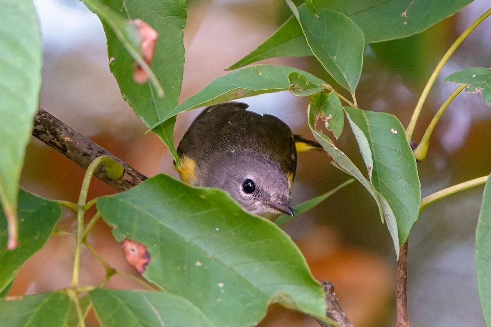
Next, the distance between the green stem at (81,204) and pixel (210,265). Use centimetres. 4.9
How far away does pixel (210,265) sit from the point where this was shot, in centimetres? 21.4
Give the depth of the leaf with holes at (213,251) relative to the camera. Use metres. 0.215
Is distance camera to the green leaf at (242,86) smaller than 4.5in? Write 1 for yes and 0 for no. 0
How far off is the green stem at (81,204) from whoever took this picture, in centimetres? 23.0
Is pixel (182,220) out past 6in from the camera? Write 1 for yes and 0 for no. 1
